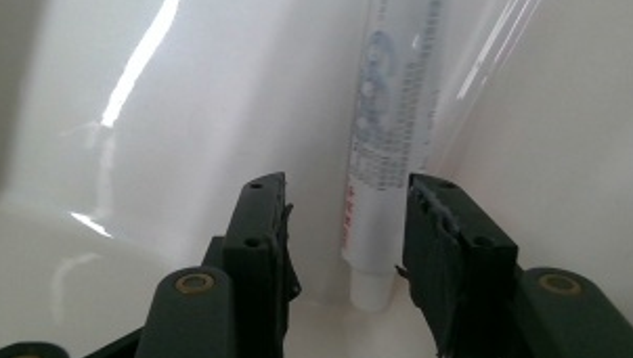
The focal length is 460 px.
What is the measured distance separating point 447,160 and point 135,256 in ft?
0.370

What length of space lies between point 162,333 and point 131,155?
3.90 inches

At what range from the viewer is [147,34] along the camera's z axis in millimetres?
136

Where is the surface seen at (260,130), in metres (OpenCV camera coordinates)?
(-0.018, -0.015, 0.147)

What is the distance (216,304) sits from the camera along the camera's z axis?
0.067 meters

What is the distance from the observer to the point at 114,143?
145 mm

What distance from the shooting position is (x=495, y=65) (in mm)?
145

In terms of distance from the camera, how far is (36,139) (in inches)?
5.62

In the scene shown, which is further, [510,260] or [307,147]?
[307,147]

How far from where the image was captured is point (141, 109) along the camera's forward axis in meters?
0.142

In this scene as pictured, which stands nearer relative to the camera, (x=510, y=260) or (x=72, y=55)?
(x=510, y=260)

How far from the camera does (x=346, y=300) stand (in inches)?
6.61

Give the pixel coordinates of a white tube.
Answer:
[388, 132]

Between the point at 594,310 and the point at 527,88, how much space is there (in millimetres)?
93

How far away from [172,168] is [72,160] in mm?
32

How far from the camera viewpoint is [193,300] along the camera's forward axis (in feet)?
0.221

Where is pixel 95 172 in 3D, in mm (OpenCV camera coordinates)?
(-73, -2, 147)
